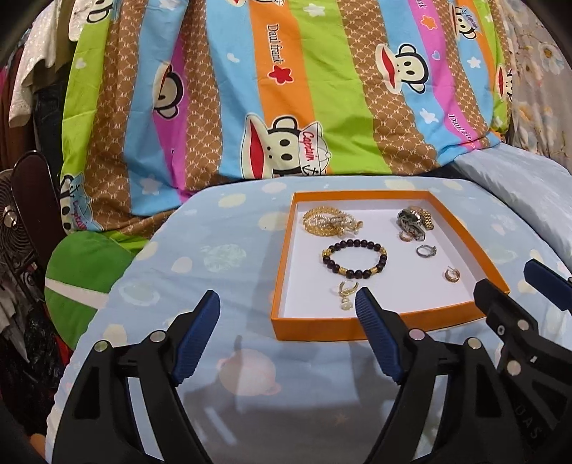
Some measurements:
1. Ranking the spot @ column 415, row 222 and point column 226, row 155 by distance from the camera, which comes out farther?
Point column 226, row 155
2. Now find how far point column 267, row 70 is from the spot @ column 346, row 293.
About 55.9 cm
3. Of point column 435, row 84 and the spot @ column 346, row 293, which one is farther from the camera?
Point column 435, row 84
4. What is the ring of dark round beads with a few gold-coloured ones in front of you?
It is a beaded bracelet.
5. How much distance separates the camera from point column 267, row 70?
About 46.3 cm
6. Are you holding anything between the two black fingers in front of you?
No, nothing is held.
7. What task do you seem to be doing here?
I seem to be handling or sorting small pieces of jewellery in a tray.
